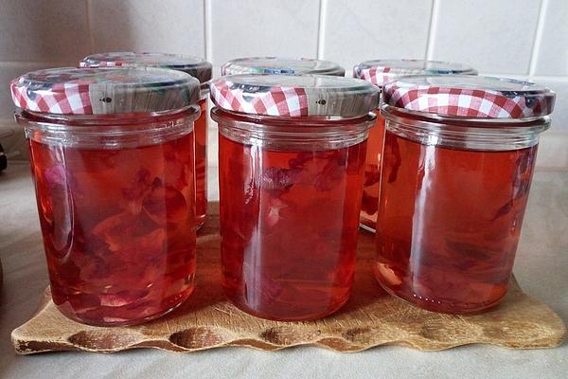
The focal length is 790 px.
is the glass jar near (x=114, y=188) over 12 cm wide
(Y/N) N
Estimate the physical length of the glass jar near (x=114, y=188) from the picture. Answer in a sentence. The actual length of the glass jar near (x=114, y=188) is close to 12.2 cm.
Which has the bigger maximum extent, the wooden cutting board or the red and white checkered lid cover near (x=105, y=90)? Answer in a sentence. When sizing up the wooden cutting board and the red and white checkered lid cover near (x=105, y=90), the larger one is the wooden cutting board.
dist the red and white checkered lid cover near (x=105, y=90) to the wooden cutting board near (x=273, y=335)? Answer in a sentence. Taking depth into account, the red and white checkered lid cover near (x=105, y=90) and the wooden cutting board near (x=273, y=335) are 14.1 cm apart.
Estimate the distance from the camera to the wooden cutting board. Answer in a sentence. The camera depth at the wooden cutting board is 38.5 cm.
